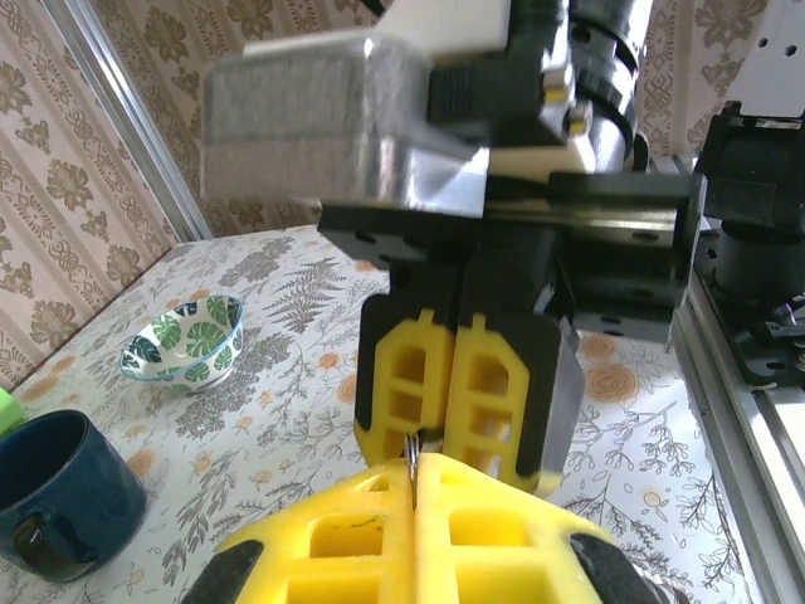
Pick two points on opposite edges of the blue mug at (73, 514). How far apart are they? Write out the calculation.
True size ≈ 11.1 cm
Opposite edges: (73, 410), (73, 578)
Apparent size = 578 - 410 = 168 px
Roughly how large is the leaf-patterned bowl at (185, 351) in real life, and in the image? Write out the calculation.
True size ≈ 11.4 cm
Opposite edges: (128, 343), (243, 343)
Apparent size = 243 - 128 = 115 px
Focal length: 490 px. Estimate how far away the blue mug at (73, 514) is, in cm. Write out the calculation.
Distance = focal length × true size / apparent size = 490 × 11.1 / 168 = 32.4 cm
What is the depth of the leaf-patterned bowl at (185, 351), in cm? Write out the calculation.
Distance = focal length × true size / apparent size = 490 × 11.4 / 115 = 48.6 cm
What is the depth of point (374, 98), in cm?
6.5
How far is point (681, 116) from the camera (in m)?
0.604
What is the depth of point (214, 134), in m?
0.080
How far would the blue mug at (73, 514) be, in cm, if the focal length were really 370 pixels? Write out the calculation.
Distance = focal length × true size / apparent size = 370 × 11.1 / 168 = 24.4 cm
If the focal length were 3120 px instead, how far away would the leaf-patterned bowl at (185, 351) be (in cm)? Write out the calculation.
Distance = focal length × true size / apparent size = 3120 × 11.4 / 115 = 309.3 cm
